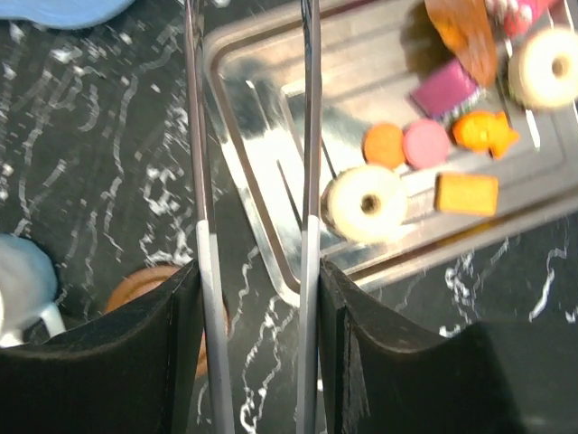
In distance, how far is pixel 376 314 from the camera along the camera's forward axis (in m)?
0.09

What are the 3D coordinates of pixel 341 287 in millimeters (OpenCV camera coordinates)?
(15, 20, 111)

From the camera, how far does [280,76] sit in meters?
0.35

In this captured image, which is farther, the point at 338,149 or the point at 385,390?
the point at 338,149

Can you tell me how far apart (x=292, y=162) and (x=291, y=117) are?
0.04 m

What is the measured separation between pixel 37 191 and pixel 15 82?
0.09m

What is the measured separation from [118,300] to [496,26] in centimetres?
42.3

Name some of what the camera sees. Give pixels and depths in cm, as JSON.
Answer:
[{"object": "metal tray", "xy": [367, 72], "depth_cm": 35.7}]

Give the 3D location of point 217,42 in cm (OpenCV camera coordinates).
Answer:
(-6.1, -14.8, 33.2)

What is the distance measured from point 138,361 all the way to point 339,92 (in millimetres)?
323

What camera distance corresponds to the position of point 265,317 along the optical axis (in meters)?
0.36

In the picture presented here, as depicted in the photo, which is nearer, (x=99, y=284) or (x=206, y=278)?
(x=206, y=278)

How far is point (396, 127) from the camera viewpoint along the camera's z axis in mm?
354

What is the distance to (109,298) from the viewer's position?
13.69 inches

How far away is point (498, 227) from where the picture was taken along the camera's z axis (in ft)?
1.21

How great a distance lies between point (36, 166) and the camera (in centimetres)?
33.4

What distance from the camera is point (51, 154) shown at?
1.100ft

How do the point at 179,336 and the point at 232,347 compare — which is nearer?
the point at 179,336
